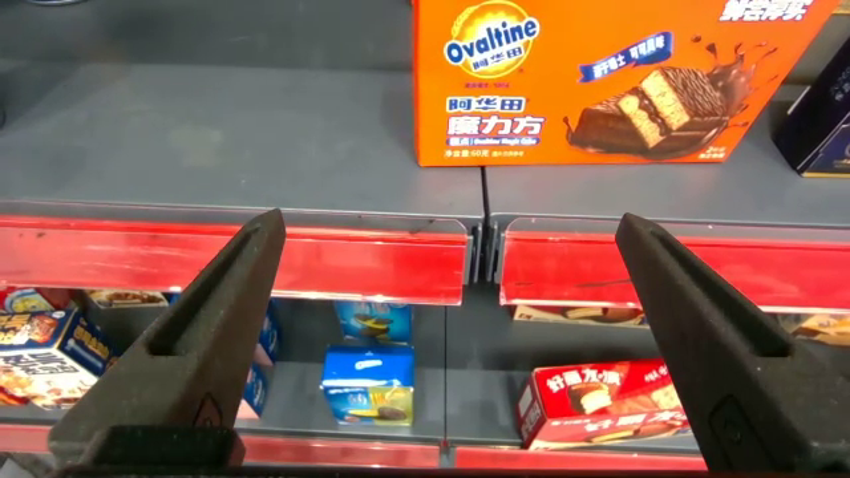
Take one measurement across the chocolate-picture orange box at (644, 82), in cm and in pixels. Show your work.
Real size ≈ 18.9 cm
Edge pixels: (416, 82), (780, 82)
Size in pixels = 780 - 416 = 364 px
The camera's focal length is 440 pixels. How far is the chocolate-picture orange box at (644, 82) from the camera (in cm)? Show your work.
Distance = focal length * real size / size in pixels = 440 * 18.9 / 364 = 22.8 cm
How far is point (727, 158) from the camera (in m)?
0.273
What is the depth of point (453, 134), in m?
0.247
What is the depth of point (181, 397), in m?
0.069
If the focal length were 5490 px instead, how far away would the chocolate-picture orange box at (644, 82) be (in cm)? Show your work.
Distance = focal length * real size / size in pixels = 5490 * 18.9 / 364 = 285.1 cm
